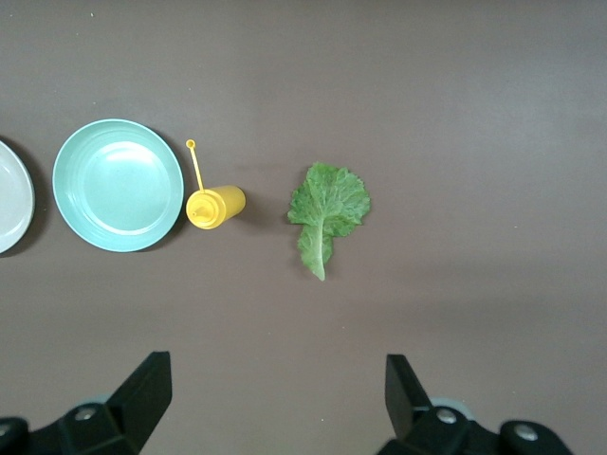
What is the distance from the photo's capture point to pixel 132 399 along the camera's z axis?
11.6 cm

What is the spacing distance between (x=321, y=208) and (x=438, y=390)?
0.368 m

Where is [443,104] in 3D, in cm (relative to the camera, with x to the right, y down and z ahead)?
(20.6, -18.6, 54.6)

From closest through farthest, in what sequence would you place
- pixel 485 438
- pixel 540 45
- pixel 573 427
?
pixel 485 438, pixel 540 45, pixel 573 427

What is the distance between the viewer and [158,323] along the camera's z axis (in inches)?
23.84

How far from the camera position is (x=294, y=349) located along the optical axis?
607mm

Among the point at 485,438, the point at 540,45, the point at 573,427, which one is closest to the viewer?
the point at 485,438

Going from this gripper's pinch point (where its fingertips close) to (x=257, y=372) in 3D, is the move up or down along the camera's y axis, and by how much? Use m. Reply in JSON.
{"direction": "down", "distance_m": 0.181}

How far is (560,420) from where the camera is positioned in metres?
0.615

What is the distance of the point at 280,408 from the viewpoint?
62.3 cm

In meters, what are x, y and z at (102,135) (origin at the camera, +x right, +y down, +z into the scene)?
(-0.306, -0.142, 0.550)

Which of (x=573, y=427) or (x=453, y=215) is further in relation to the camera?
(x=573, y=427)

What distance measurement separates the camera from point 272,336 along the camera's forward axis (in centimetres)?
60.5

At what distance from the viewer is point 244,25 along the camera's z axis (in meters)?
0.536

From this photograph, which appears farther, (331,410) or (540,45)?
(331,410)

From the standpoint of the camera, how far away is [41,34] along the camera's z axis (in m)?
0.544

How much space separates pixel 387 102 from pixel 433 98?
2.74 inches

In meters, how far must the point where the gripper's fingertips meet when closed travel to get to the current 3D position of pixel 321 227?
0.396

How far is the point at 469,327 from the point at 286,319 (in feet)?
0.980

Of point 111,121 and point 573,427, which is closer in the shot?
point 111,121

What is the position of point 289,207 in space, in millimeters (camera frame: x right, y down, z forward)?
(-25, -34, 573)

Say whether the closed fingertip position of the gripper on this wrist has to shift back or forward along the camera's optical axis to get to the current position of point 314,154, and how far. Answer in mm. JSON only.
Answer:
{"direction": "forward", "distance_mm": 397}

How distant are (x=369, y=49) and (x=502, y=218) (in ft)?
1.076

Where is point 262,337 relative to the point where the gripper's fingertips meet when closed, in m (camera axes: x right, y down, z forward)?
(-0.061, 0.120, 0.442)

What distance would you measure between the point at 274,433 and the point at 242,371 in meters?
0.128

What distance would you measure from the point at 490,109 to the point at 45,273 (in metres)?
0.751

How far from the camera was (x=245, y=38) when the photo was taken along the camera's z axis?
53.8cm
